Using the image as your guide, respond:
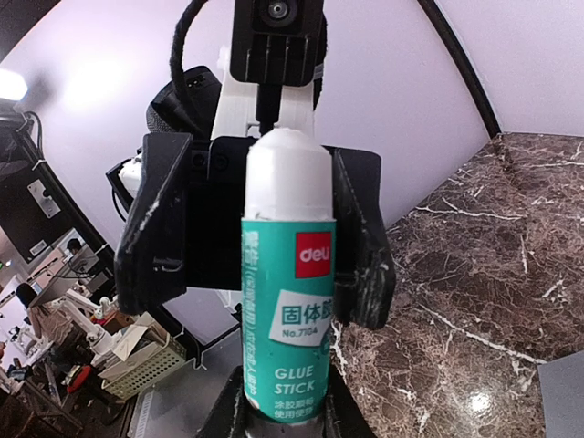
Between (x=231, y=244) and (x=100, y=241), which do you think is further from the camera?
(x=100, y=241)

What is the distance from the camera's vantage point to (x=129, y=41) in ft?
1.815

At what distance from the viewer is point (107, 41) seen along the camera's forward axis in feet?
1.780

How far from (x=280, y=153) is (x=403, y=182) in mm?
726

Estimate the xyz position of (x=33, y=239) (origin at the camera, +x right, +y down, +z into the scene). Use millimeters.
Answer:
(-648, 51, 630)

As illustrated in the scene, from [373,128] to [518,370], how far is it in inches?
22.92

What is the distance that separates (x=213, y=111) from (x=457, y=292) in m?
0.421

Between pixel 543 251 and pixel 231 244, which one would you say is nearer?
pixel 231 244

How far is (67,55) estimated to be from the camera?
0.529 m

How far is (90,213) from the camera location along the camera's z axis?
0.627 m

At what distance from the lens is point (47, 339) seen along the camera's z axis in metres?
2.426

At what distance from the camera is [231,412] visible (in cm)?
6.5

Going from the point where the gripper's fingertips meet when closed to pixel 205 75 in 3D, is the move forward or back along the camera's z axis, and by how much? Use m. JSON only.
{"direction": "forward", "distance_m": 0.109}

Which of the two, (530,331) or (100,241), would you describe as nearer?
(530,331)

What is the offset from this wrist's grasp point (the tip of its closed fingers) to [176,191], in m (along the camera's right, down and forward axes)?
(-0.036, -0.061, 0.008)

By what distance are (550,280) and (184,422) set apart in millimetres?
683

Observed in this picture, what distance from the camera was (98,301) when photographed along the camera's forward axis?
1067 millimetres

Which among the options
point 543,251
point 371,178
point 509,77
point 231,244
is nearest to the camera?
point 371,178

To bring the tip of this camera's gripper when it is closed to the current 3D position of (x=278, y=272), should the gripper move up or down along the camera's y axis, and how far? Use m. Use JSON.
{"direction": "up", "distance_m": 0.041}

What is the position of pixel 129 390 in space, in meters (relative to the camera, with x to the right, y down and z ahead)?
(-0.433, 0.477, 0.714)

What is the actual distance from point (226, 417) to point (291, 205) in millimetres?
52

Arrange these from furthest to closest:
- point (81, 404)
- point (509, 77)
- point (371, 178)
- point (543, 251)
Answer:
1. point (81, 404)
2. point (509, 77)
3. point (543, 251)
4. point (371, 178)

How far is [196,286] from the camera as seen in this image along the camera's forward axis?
14.0cm

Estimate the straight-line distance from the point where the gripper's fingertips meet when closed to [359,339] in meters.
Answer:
0.424

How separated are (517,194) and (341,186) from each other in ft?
1.859

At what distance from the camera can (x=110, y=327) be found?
54.20 inches

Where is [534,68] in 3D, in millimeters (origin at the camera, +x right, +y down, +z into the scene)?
(564, -339, 489)
